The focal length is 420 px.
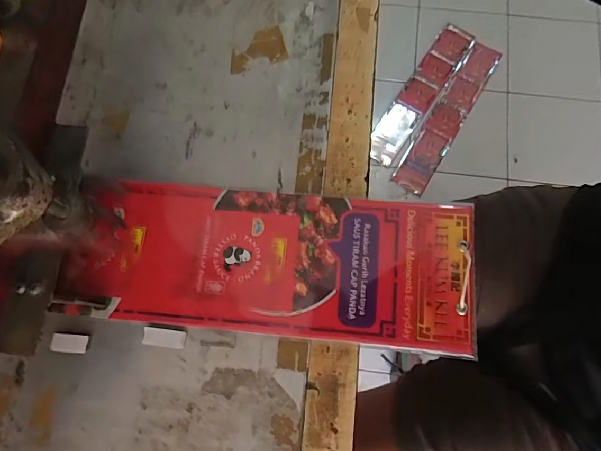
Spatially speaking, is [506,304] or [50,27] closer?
[50,27]

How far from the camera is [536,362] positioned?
0.478 metres

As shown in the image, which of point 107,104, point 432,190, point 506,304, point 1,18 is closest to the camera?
point 1,18

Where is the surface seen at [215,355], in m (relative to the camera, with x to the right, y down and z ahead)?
(-0.060, 0.092, 0.293)

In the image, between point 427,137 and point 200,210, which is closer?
point 200,210

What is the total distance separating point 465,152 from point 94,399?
1.277 meters

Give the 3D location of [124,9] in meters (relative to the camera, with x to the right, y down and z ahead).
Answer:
(-0.158, -0.193, 0.371)

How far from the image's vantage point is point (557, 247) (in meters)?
0.457

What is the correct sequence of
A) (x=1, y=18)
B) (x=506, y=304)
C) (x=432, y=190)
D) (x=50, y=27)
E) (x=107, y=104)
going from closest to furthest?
(x=1, y=18), (x=50, y=27), (x=107, y=104), (x=506, y=304), (x=432, y=190)

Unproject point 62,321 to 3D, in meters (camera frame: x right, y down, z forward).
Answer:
(-0.173, 0.070, 0.302)

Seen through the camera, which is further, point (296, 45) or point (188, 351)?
point (296, 45)

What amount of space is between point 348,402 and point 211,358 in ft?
0.330

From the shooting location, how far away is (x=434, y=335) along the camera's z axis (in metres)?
0.285

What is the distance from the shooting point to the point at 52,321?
30.4 centimetres

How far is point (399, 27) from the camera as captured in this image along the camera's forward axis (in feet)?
4.665

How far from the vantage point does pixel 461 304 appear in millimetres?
289

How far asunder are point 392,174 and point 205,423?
1106 mm

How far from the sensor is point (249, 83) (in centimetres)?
35.1

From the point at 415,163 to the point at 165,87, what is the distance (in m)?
1.066

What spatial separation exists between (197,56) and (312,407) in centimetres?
29.6

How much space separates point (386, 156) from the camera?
4.293ft

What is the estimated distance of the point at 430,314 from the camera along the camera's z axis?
0.950ft

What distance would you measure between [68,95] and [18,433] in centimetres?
26.2
